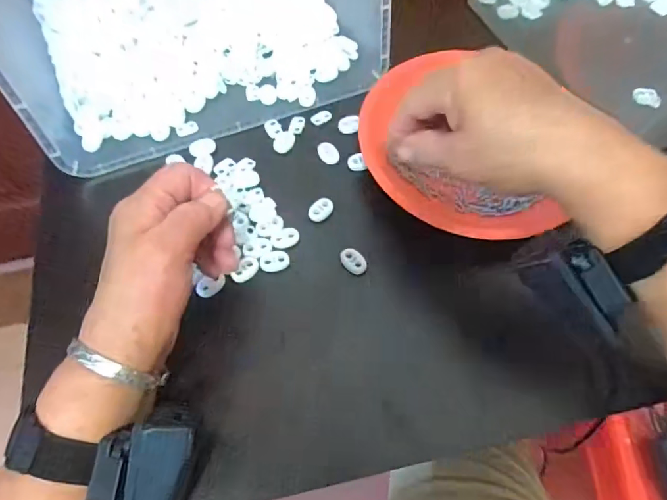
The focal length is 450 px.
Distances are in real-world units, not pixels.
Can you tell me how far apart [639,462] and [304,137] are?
0.56m

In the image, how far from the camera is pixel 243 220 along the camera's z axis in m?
0.36

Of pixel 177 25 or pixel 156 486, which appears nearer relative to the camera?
pixel 156 486

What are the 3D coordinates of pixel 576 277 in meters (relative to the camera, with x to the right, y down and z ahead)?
(0.131, 0.015, 0.244)

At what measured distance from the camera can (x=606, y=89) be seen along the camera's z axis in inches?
16.88

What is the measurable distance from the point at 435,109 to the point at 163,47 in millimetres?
277

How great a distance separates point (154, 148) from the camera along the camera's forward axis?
39.0 cm

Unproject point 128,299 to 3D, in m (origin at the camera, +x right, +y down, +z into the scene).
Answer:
(-0.104, 0.025, 0.228)

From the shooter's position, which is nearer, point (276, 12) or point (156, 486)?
point (156, 486)

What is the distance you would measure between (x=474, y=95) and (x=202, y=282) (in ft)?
0.73

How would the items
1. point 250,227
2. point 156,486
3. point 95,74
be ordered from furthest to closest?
point 95,74 → point 250,227 → point 156,486

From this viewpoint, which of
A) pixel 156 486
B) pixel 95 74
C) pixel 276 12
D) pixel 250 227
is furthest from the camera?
pixel 276 12

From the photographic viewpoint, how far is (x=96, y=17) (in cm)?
38.7

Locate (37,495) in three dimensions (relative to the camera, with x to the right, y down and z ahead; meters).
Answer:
(-0.152, 0.126, 0.232)

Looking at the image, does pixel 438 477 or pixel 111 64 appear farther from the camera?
pixel 438 477

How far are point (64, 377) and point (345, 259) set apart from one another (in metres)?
0.20

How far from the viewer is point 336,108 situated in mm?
417

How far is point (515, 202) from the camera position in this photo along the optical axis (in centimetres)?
36.8

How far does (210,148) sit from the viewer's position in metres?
0.39

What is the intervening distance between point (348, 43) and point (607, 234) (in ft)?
0.99

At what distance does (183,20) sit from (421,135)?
276 mm

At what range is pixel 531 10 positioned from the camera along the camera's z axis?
1.585 ft

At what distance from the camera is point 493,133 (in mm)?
233
